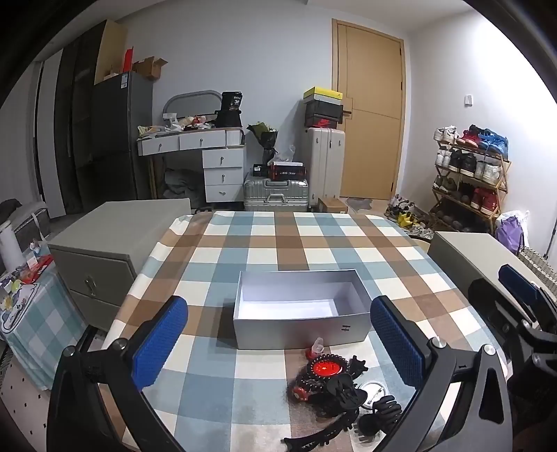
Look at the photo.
Q1. Estimate depth: the round white badge at (x=371, y=396). I need it in millimeters. Number only.
A1. 188

Q2. Depth ordering question: the grey box at (x=299, y=330) in front of the spot at pixel (x=400, y=131) relative to the camera?
A2. yes

Q3. Estimate depth: the table at (x=313, y=236). I need it in millimeters. Number only.
A3. 551

Q4. Tell me the distance between the camera and the red disc at (x=325, y=368). I need it in millimeters. Number only.
A4. 220

Q5. Distance of the spot at pixel (x=359, y=78) from the lens in millimeters? Number only.
A5. 1684

Q6. Estimate how far from the lens the spot at pixel (x=175, y=107) is. I need it in millimeters. Number only.
A6. 1644

Q7. Find which of the spot at pixel (x=117, y=263) and the spot at pixel (x=357, y=331) lies farther from the camera.
A7. spot at pixel (x=117, y=263)

